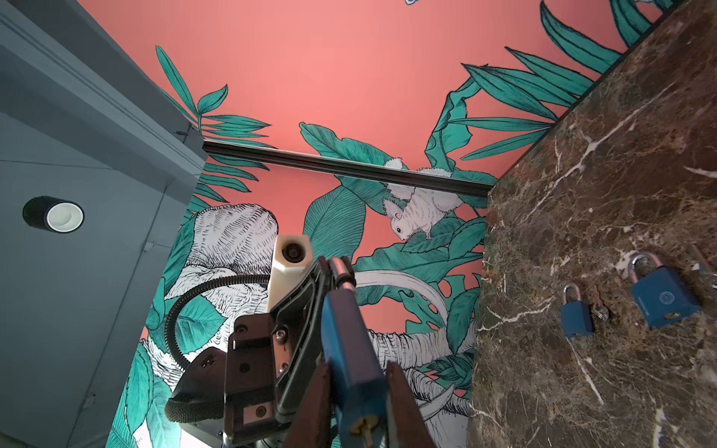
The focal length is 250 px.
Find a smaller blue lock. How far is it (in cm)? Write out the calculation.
Position in the image: (576, 321)
Endpoints: (570, 282), (578, 335)
Size in pixels = √((578 − 570)² + (335 − 282)²) = 54 px
Physical size ≈ 6.4 cm
Distance = focal length × physical size / size in pixels = 250 × 6.4 / 54 = 29.6 cm
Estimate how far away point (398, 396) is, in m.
0.071
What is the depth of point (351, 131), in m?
0.660
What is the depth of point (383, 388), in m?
0.076
